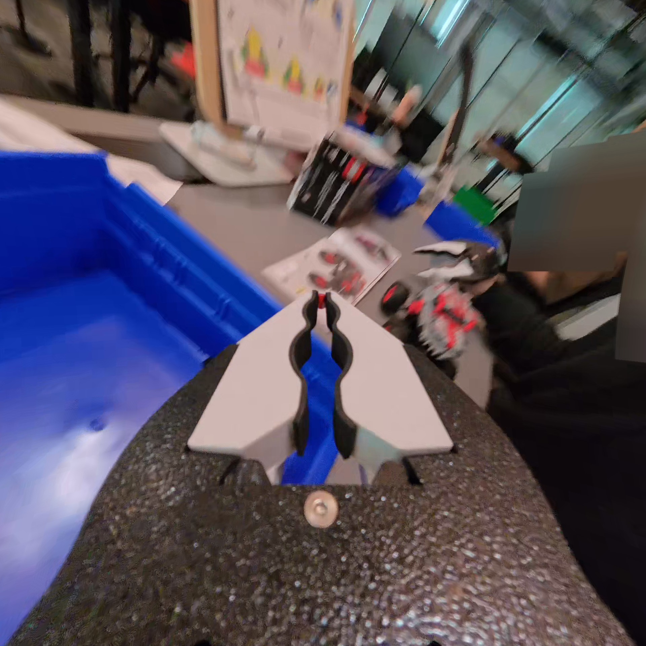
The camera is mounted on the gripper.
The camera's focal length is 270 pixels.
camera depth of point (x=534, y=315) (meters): 0.569
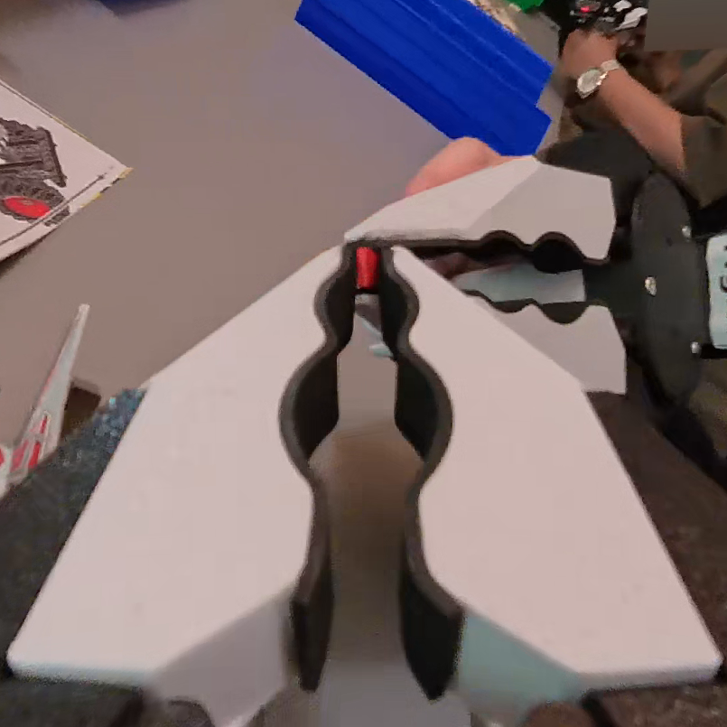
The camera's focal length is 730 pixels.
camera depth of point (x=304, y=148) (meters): 0.553
